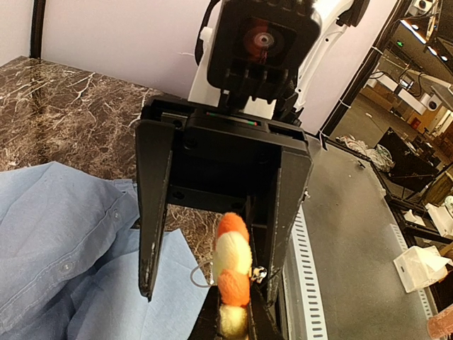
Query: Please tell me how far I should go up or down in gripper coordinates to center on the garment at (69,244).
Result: The gripper should go 3.6cm down.
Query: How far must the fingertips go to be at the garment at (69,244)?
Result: That's about 14.6cm.
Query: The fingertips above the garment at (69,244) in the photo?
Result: No.
